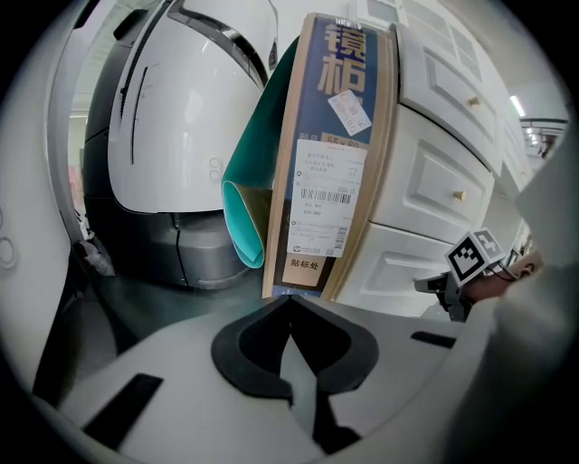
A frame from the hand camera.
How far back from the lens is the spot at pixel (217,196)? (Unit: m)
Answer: 0.274 m
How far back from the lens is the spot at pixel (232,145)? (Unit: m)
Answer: 0.255 m
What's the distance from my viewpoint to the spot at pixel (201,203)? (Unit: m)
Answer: 0.260 m
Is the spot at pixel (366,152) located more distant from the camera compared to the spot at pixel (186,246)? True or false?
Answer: false
